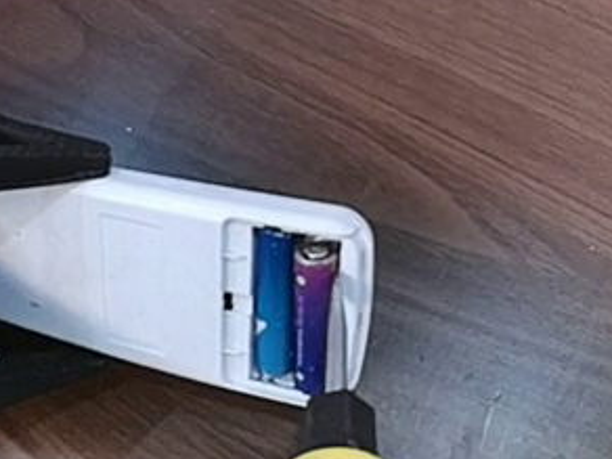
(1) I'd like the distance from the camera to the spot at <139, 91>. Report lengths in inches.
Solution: approximately 10.3 in
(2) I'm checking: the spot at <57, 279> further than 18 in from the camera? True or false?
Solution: false
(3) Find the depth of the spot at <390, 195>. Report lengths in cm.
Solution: approximately 23.7 cm
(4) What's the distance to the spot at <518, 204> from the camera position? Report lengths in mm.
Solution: approximately 231 mm
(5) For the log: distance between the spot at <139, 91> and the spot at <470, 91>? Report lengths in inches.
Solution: approximately 4.9 in
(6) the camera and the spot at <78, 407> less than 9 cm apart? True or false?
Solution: false
